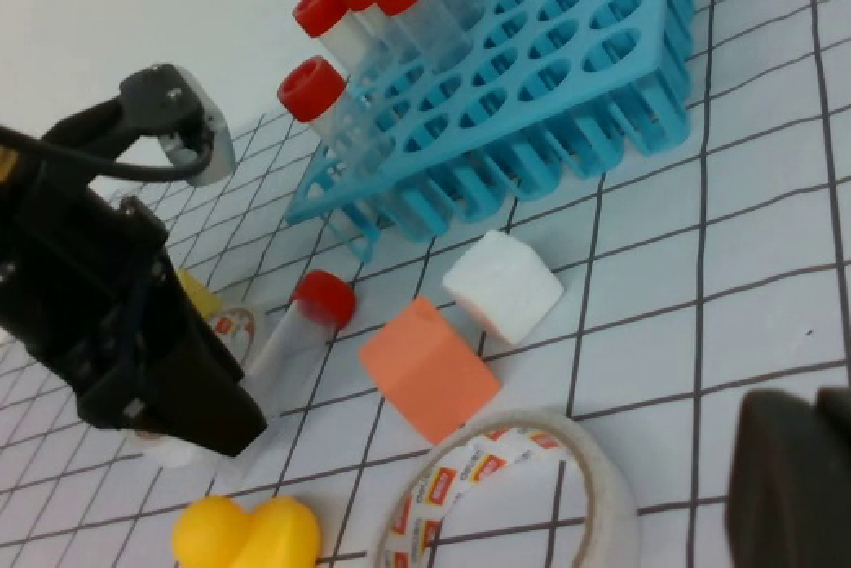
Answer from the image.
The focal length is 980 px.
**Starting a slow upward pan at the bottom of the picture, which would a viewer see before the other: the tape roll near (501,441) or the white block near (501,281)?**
The tape roll

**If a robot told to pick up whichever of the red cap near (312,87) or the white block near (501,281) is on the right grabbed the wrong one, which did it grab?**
The red cap

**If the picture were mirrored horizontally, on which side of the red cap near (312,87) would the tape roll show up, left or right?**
Left

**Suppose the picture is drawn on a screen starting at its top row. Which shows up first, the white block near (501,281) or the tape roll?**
The white block

